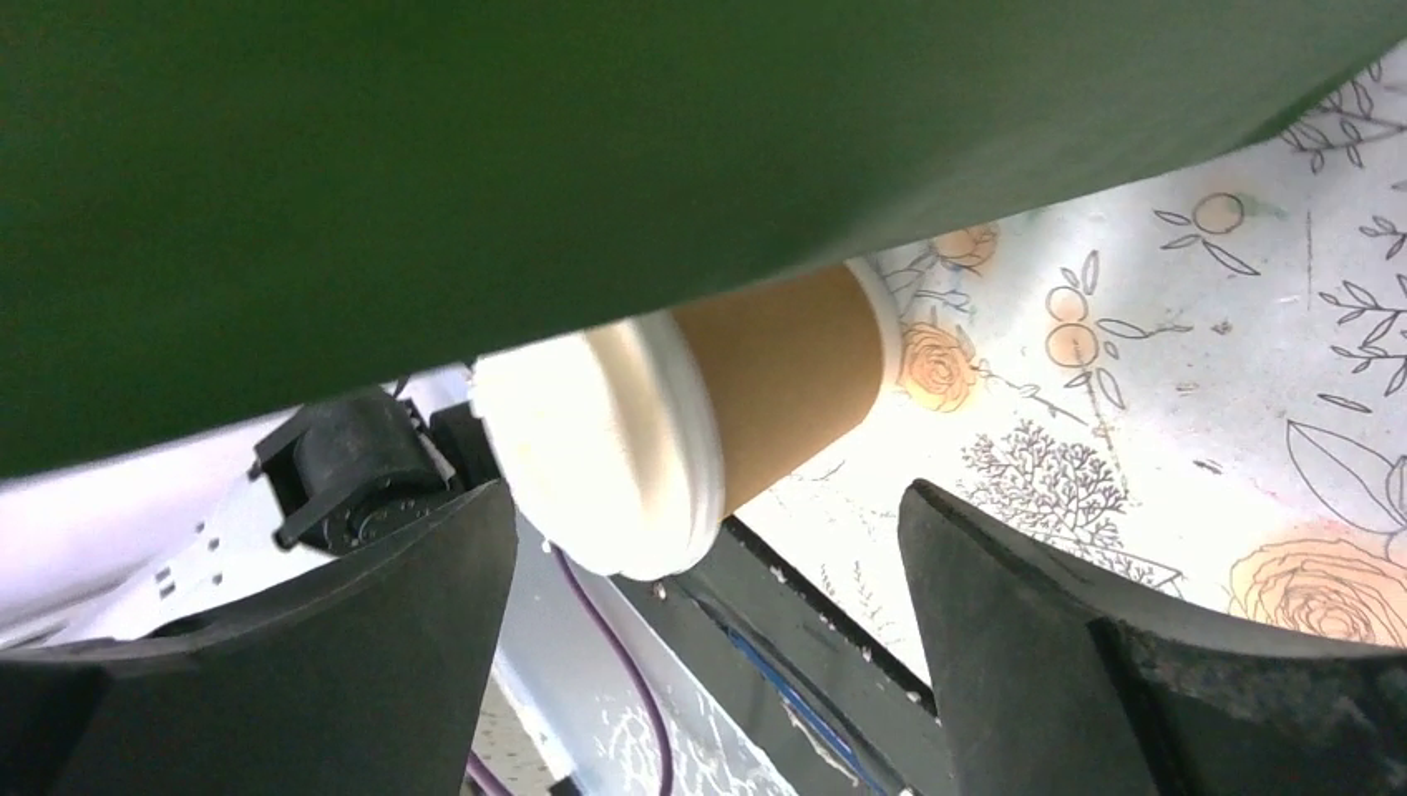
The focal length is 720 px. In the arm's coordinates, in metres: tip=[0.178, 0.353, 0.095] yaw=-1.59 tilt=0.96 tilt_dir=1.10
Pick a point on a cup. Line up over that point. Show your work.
Cup: pixel (652, 413)
Spot straight below the gripper: (972, 372)
Gap right in the image ≈ -0.014 m
Gap up in the image ≈ 0.014 m (measured parallel to the ground, though from here the point appears below the landing spot)
Image right, in the arm's axes = (cos(yaw), sin(yaw)) = (cos(-1.59), sin(-1.59)) = (-0.019, -1.000)
Image up, in the arm's axes = (-sin(yaw), cos(yaw)) = (1.000, -0.019)
Move = gap right · image right + gap up · image up = -0.014 · (-0.019, -1.000) + 0.014 · (1.000, -0.019) = (0.014, 0.014) m
New position = tip + move = (0.178, 0.353) + (0.014, 0.014) = (0.192, 0.367) m
Distance to move = √(0.014² + 0.014²) = 0.01980 m
Lined up already (within 0.02 m)? 0.01980 < 0.02, so yes
